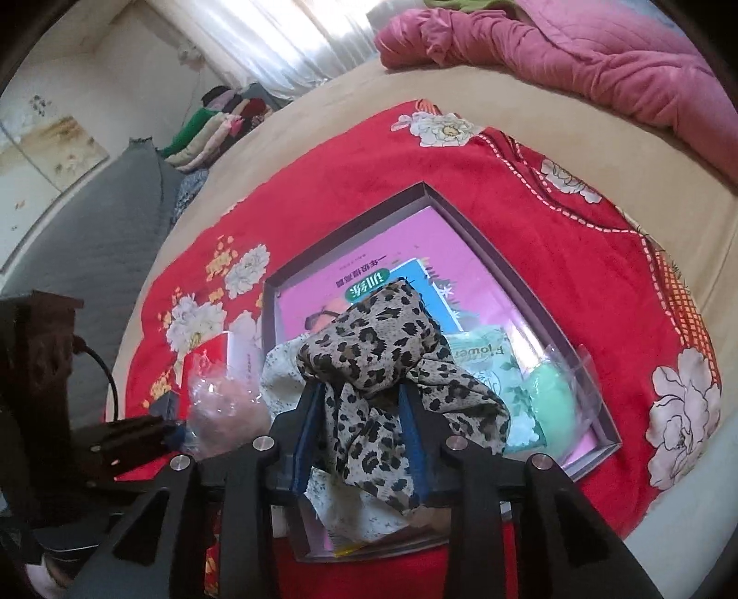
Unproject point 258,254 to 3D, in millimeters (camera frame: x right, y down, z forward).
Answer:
(-177, -102, 452)

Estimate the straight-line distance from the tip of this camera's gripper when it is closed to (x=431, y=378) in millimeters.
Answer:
37

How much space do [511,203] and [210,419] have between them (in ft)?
1.03

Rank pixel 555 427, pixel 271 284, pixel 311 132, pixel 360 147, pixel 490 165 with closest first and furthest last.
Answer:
1. pixel 555 427
2. pixel 490 165
3. pixel 271 284
4. pixel 360 147
5. pixel 311 132

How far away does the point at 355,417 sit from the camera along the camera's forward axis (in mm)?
103

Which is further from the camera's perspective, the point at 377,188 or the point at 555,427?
the point at 377,188

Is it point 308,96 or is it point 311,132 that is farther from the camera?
point 308,96

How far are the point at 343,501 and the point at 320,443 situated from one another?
0.150 feet

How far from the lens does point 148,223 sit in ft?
3.46

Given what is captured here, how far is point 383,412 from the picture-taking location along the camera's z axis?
107 millimetres

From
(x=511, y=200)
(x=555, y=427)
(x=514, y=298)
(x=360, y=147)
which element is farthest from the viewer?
(x=360, y=147)

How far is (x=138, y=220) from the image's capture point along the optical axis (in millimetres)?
1004

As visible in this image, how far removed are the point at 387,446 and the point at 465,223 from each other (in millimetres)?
209

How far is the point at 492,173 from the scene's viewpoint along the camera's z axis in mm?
270

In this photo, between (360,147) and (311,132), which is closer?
(360,147)

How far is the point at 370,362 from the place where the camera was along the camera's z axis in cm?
11.0

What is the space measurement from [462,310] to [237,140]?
75.88 inches

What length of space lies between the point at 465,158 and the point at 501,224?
125 mm

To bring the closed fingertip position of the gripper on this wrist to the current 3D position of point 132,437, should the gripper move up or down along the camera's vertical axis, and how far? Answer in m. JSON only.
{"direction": "down", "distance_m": 0.035}

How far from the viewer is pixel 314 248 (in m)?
0.32

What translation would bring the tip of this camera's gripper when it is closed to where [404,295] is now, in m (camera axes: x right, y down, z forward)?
(0.018, -0.046, 0.006)

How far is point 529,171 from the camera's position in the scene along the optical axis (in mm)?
242

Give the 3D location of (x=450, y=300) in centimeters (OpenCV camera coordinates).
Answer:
(7.4, -1.3, 23.3)

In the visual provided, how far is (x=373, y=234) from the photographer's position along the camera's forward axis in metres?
0.32

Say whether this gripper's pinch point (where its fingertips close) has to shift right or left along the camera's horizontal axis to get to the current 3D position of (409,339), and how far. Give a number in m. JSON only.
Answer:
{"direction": "right", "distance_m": 0.018}

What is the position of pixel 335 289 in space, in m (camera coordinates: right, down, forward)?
(-0.031, -0.028, 0.307)

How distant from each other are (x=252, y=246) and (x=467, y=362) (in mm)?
455
